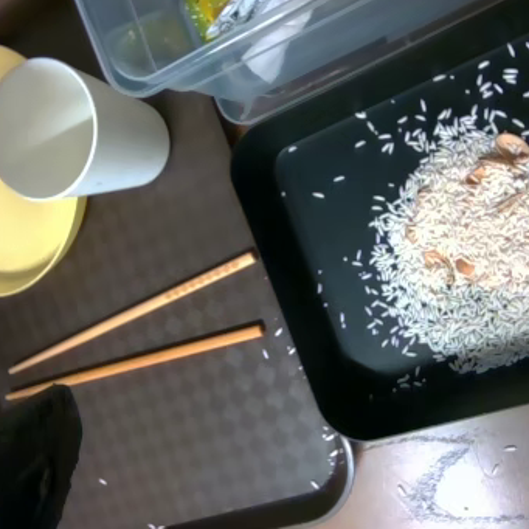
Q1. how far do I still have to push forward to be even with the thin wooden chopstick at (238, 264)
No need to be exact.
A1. Something like 9 in.

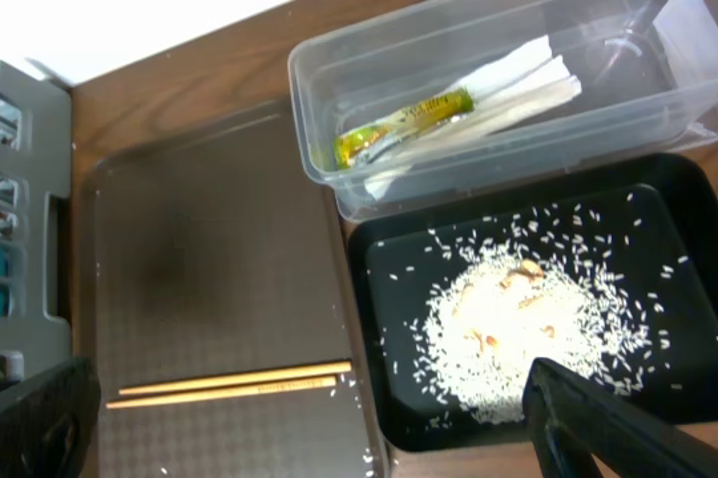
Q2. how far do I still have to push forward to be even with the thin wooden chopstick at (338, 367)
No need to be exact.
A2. Something like 9 in.

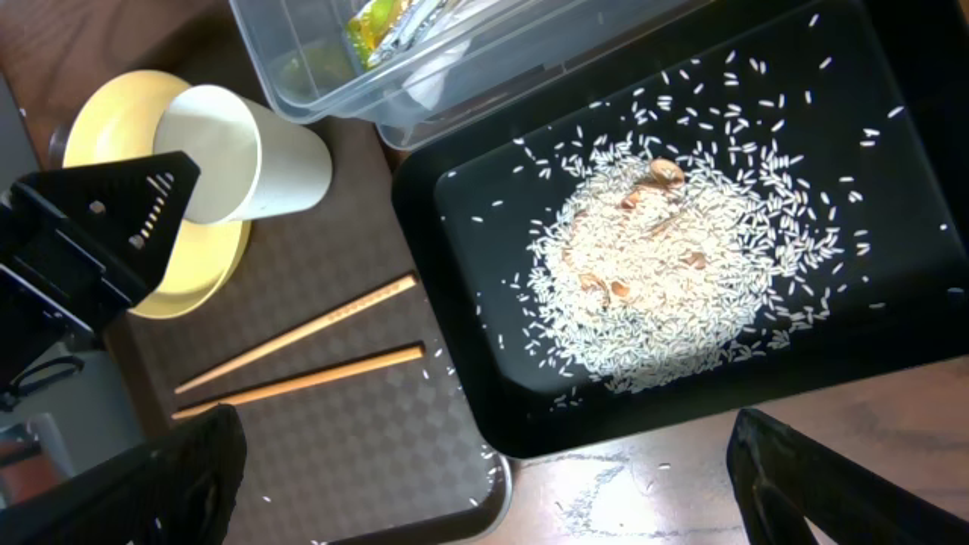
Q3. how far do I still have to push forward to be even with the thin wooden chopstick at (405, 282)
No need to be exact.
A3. Something like 9 in.

